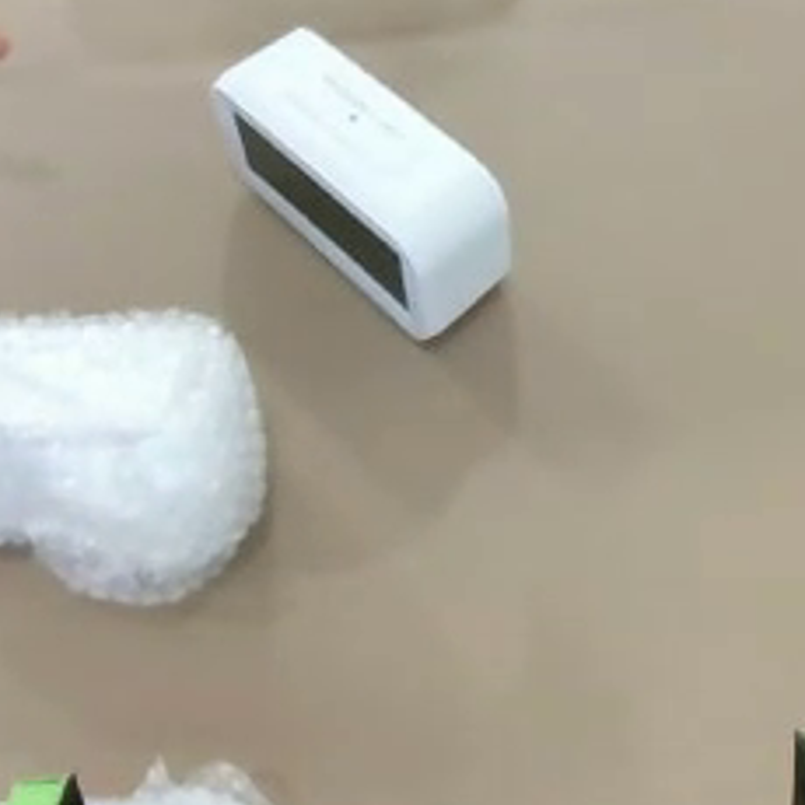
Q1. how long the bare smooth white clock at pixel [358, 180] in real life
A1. ~14.0 centimetres

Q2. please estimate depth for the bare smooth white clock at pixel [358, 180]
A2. ~47.4 centimetres

